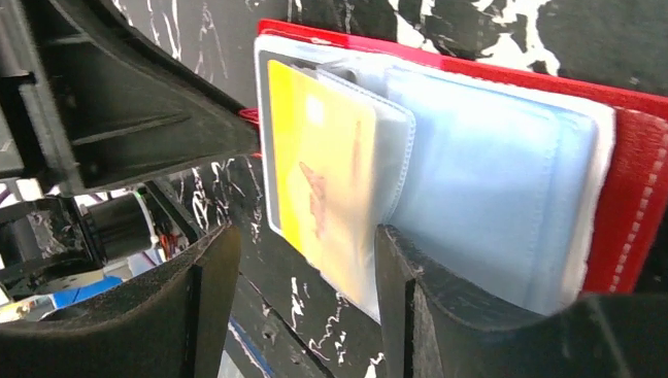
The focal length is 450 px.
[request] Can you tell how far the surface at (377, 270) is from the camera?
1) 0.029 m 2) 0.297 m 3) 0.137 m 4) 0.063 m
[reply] 3)
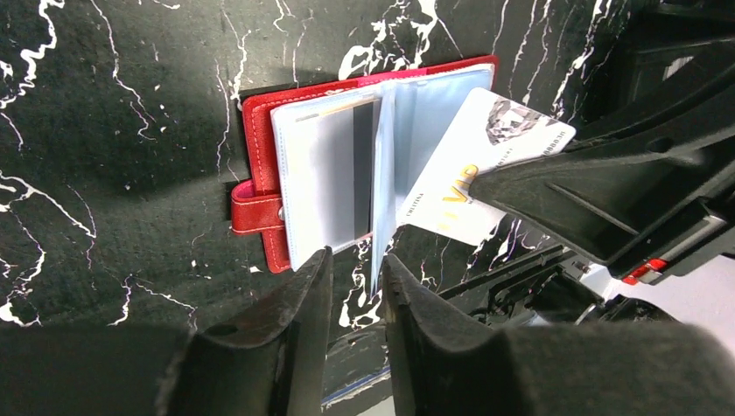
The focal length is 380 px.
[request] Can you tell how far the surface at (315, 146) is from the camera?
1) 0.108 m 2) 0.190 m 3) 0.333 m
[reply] 2)
